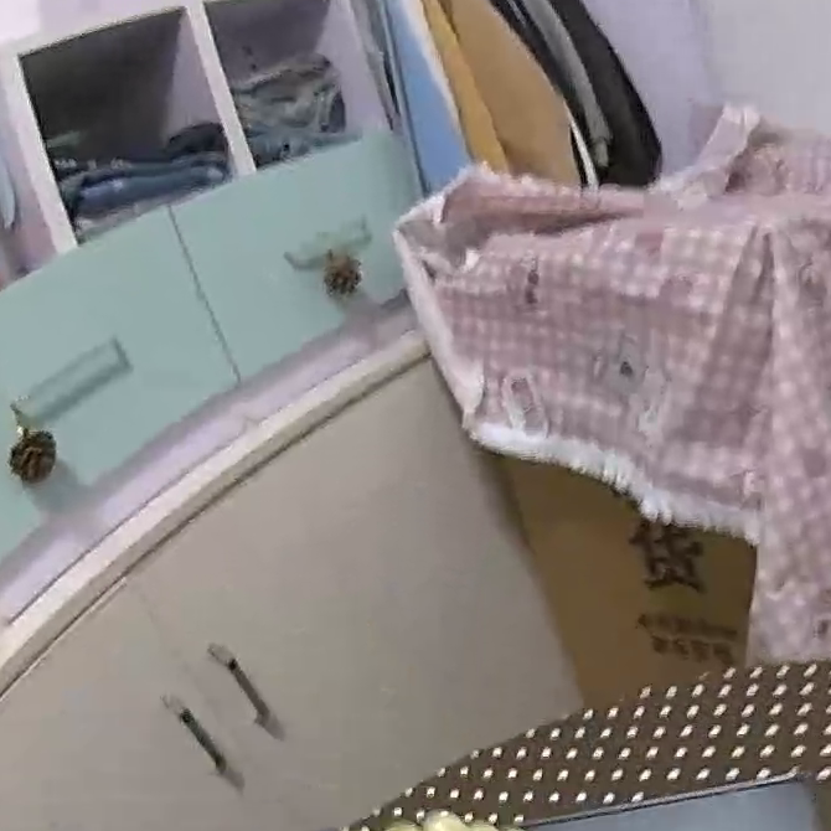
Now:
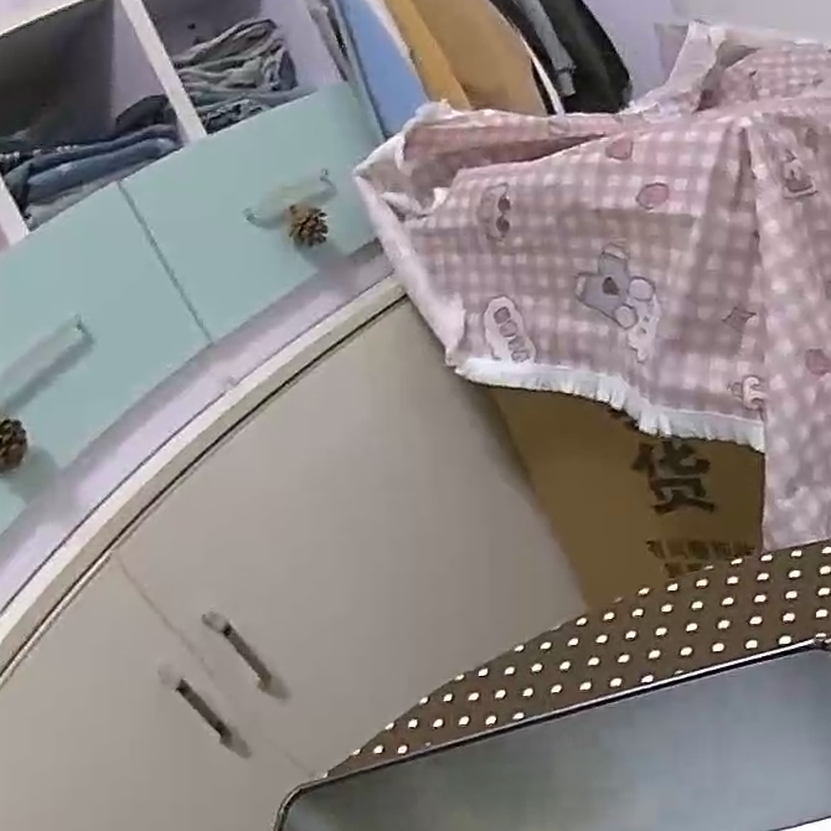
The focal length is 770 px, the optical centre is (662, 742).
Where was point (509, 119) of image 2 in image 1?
[544, 189]
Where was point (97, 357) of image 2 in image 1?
[130, 381]
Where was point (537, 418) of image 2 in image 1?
[543, 487]
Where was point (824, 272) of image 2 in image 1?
[829, 374]
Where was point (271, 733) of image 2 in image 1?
[264, 769]
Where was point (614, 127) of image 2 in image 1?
[643, 206]
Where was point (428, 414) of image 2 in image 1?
[439, 473]
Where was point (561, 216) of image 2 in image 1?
[586, 297]
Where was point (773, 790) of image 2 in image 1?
out of view
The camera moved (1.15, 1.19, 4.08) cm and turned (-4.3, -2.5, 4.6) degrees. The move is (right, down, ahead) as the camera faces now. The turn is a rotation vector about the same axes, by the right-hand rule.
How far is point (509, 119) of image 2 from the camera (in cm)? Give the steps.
Same point in image 1: (544, 189)
Lens distortion: too large to triangulate
Estimated depth ≈ 68.4 cm
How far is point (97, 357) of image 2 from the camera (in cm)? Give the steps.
Same point in image 1: (130, 381)
Lens distortion: too large to triangulate
Estimated depth ≈ 53.3 cm
